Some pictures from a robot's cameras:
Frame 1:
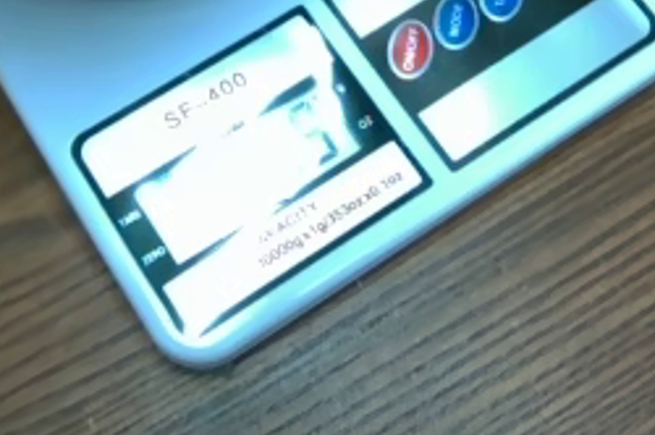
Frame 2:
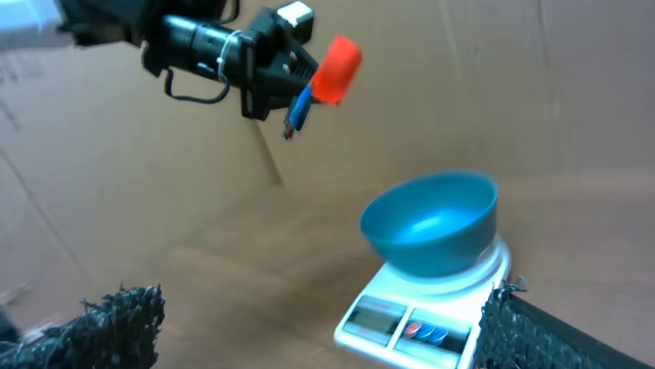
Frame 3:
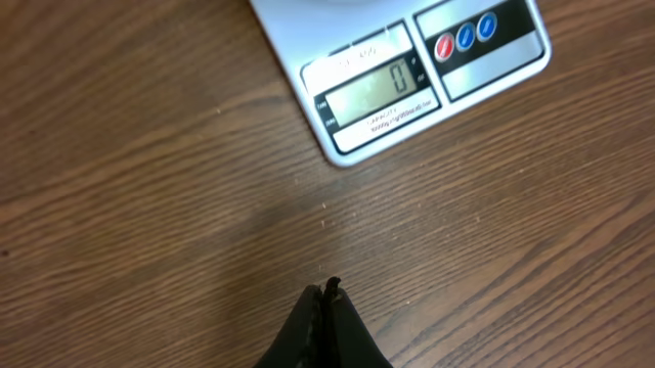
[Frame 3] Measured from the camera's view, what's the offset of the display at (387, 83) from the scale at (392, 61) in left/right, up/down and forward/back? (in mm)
Left: 3 mm, down: 12 mm, forward: 1 mm
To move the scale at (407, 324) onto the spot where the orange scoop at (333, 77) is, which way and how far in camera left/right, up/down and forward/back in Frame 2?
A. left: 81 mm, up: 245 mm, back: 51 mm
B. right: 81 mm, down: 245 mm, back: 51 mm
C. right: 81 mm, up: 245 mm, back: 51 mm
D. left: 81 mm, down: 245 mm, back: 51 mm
A.
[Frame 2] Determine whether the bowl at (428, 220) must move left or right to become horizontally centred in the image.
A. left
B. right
A.
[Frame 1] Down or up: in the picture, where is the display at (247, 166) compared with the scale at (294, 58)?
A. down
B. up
A.
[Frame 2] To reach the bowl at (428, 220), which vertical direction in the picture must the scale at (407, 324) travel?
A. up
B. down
A.
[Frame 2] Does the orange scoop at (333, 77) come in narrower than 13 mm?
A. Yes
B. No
B.
